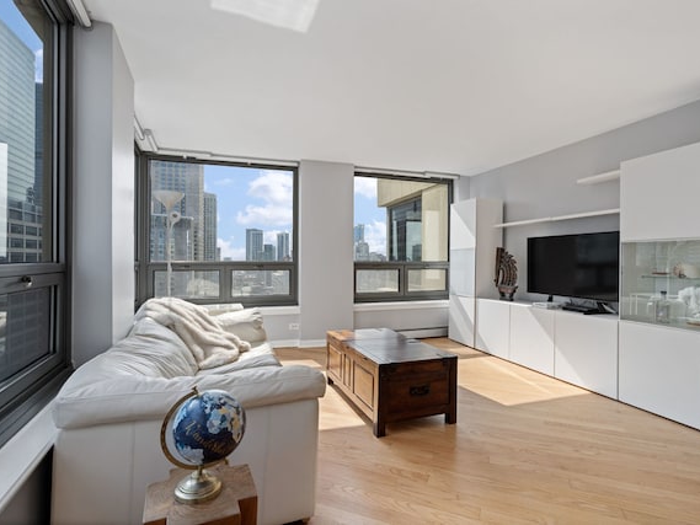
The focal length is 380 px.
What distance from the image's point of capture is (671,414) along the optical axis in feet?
8.98

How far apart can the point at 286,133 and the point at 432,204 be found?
2733 millimetres

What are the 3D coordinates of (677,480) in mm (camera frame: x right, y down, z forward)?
(1804, 1200, 2027)

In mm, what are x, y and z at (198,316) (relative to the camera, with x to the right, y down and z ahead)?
(-1226, 441, 3119)

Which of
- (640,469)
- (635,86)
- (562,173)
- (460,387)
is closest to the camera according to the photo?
(640,469)

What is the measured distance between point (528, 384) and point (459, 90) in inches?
108

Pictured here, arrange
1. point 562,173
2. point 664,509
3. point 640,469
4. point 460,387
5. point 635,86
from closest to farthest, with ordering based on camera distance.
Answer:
point 664,509
point 640,469
point 635,86
point 460,387
point 562,173

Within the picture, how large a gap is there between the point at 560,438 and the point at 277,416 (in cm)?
205

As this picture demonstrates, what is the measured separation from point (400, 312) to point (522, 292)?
5.41ft

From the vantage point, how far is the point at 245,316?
3.55 meters

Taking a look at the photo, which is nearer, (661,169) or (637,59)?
(637,59)

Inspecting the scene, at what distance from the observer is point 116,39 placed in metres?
2.23

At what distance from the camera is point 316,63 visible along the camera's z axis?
2510mm

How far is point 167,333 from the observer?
8.32 feet

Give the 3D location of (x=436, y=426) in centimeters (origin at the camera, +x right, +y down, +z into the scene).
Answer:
(63, 119, 274)

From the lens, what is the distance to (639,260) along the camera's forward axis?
3.08 metres

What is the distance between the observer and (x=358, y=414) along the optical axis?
9.58 ft

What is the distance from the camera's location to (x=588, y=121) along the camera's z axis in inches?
134

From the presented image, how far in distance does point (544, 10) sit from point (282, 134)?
2635 mm

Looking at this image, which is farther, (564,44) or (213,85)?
(213,85)

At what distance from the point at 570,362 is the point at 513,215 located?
6.78 ft

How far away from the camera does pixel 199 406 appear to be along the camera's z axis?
1073 millimetres
